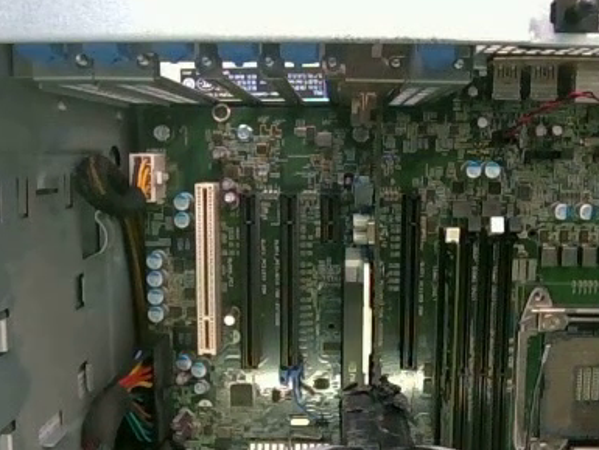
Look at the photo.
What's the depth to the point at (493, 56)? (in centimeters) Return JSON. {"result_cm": 26.8}
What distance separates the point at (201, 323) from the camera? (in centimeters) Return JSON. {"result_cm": 30.9}
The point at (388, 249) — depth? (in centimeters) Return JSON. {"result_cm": 31.1}
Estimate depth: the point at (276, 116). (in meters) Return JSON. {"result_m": 0.308}
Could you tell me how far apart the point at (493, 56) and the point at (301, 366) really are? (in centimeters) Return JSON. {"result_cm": 18.0}
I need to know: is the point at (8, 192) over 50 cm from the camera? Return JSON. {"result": false}
